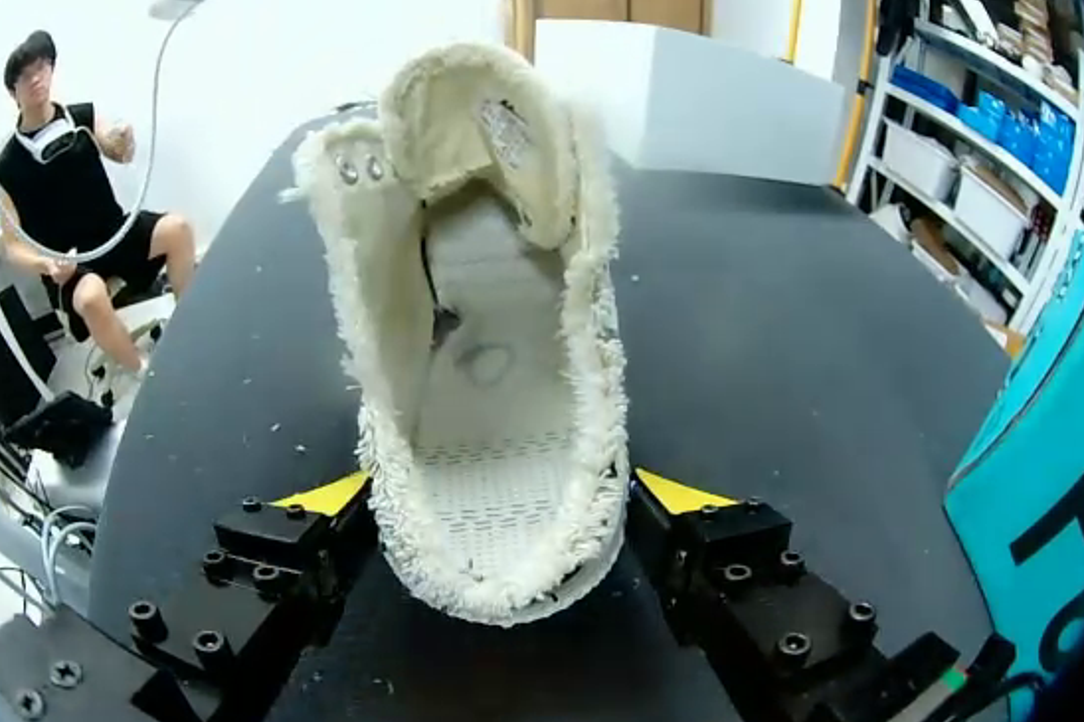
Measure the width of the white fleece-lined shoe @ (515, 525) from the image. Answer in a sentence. The width across the white fleece-lined shoe @ (515, 525) works out to 7.2 cm.
